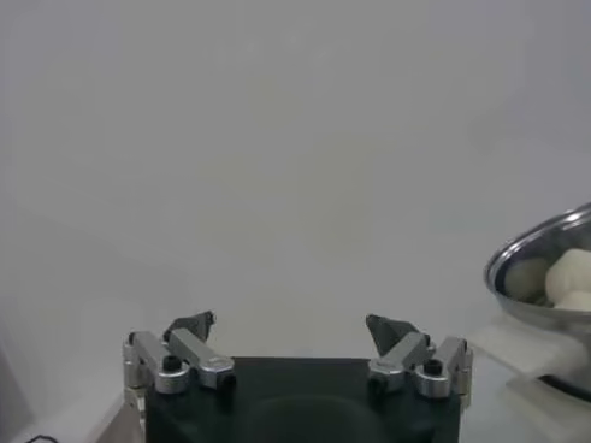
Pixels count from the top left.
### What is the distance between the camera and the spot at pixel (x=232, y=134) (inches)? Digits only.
25.8

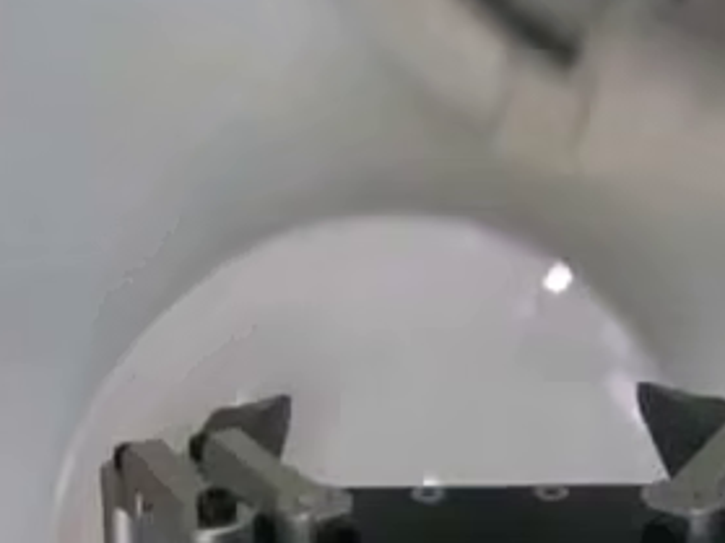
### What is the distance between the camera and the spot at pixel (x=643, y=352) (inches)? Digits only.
17.3

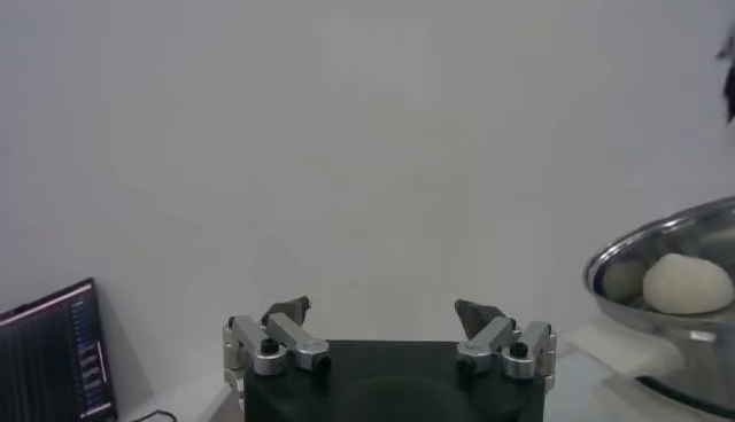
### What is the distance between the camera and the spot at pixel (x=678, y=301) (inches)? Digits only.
15.7

